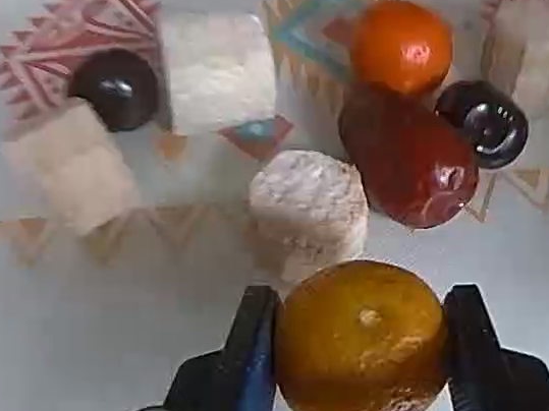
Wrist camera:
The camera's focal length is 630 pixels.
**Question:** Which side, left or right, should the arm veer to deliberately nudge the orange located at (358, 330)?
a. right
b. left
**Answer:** a. right

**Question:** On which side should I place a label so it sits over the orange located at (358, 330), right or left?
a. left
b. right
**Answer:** b. right

